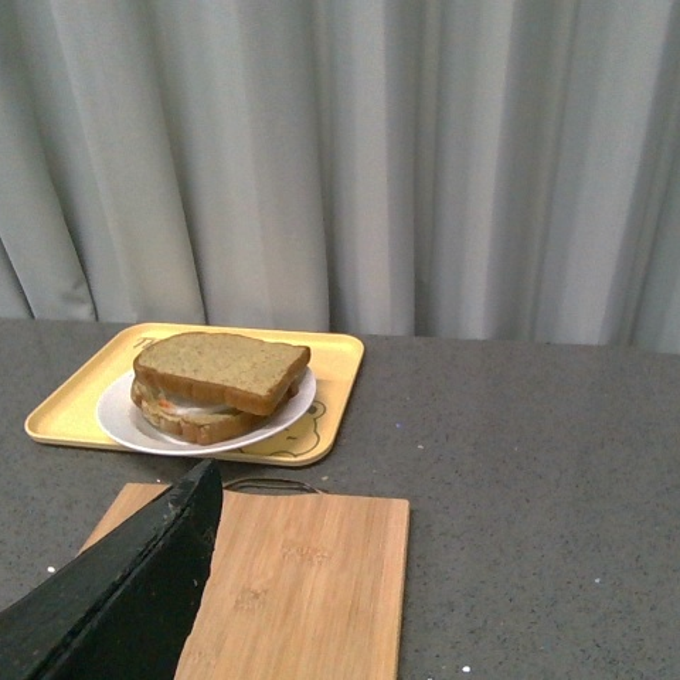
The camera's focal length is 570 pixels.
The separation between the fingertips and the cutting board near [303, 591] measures 31.8 centimetres.
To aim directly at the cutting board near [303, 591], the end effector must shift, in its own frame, down.
